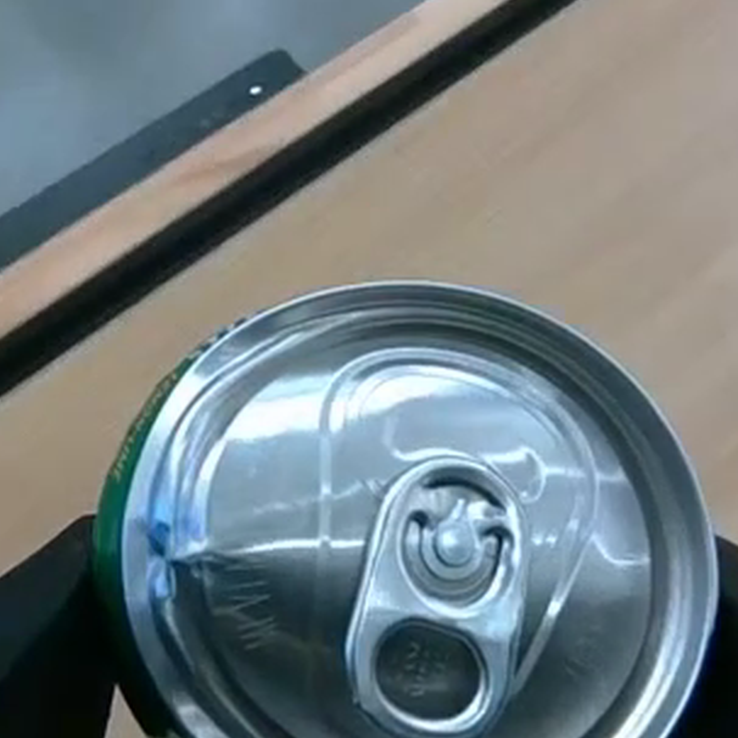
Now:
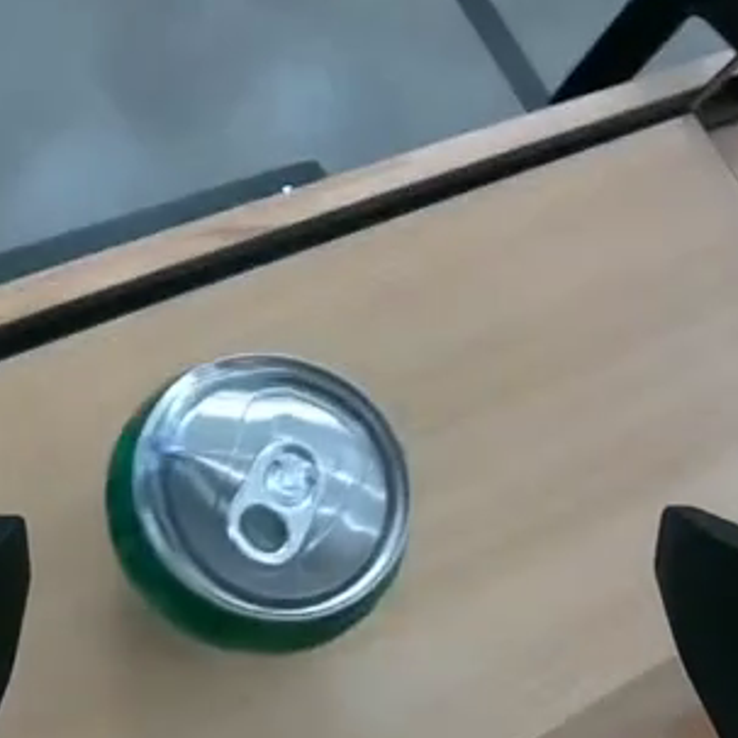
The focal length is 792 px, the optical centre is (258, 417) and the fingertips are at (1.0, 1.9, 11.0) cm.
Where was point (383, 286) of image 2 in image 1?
[442, 194]
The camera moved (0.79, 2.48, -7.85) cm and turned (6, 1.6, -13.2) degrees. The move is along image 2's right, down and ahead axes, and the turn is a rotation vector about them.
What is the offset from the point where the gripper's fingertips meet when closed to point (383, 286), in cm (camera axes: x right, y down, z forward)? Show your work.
In image 1: (442, 194)
Lens distortion: small
With the camera's turn undone = (442, 194) rotated by (-6, -1.6, 13.2) degrees = (451, 325)
Shift in x = 451 − 383 = 68 px
Pixels from centre = 451 − 258 = 193 px
Depth = (focal length × move right − pixels from centre × move ahead) ÷ shift = (792 × 0.79 − 193 × (-7.85)) ÷ 68 = (625.68 − (-1515.05)) ÷ 68 = 2140.73 ÷ 68 = 31.5 cm
Right of the camera = (x − centre x) × depth ÷ focal length = (383 − 258) × 31.5 ÷ 792 = 5.0 cm
Down from the camera = (y − centre y) × depth ÷ focal length = (286 − 417) × 31.5 ÷ 792 = -5.2 cm
Offset = (right, down, depth) − fingertips = (5.0, -5.2, 31.5) − (1.0, 1.9, 11.0) = (4.0, -7.1, 20.5) cm
Would closing now pinch that exact spot? no
